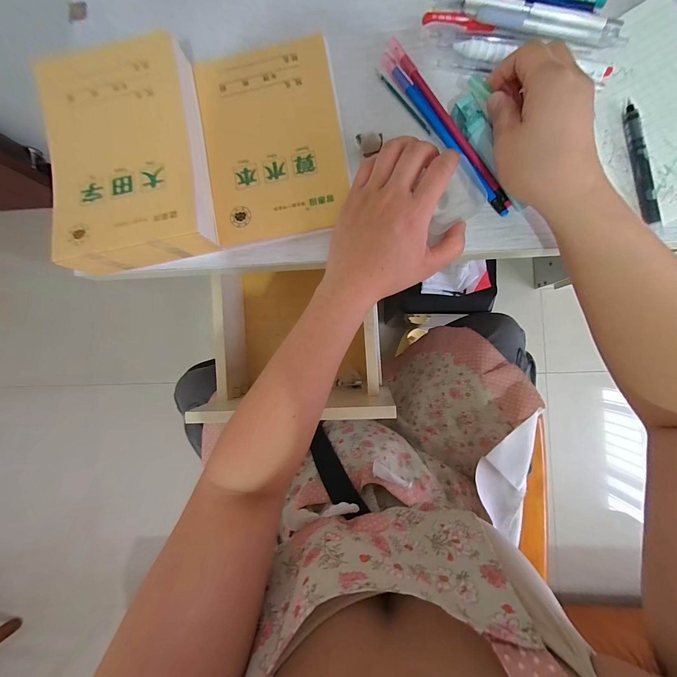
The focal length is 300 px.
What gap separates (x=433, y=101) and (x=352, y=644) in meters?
0.44

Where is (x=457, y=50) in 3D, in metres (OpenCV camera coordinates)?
(0.107, -0.259, 0.265)

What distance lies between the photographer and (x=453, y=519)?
272mm

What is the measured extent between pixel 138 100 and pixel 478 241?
323 mm

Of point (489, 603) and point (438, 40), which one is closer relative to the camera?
point (489, 603)

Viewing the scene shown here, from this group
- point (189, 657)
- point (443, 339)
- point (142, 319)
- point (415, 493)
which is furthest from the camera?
point (142, 319)

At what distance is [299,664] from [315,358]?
0.20 m

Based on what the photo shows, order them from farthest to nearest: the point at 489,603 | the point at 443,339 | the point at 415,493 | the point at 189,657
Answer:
the point at 443,339
the point at 415,493
the point at 489,603
the point at 189,657

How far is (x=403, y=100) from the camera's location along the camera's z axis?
0.28 meters

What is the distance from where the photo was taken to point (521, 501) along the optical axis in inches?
15.46

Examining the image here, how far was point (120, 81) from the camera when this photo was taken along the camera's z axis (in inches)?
10.09

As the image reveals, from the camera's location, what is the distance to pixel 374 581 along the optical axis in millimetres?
183

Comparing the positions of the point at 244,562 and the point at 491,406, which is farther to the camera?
the point at 491,406

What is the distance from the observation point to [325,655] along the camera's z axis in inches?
7.59

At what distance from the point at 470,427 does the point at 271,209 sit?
0.42 meters

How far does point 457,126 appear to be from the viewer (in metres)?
0.27

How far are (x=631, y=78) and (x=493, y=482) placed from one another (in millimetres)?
453

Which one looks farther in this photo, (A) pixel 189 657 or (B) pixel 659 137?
(B) pixel 659 137

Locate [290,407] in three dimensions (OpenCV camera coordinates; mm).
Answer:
(-40, 57, 245)

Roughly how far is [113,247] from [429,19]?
0.35 meters

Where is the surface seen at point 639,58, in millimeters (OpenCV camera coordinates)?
(266, -247, 261)

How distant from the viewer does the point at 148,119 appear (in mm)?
254

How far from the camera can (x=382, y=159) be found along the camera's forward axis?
9.05 inches
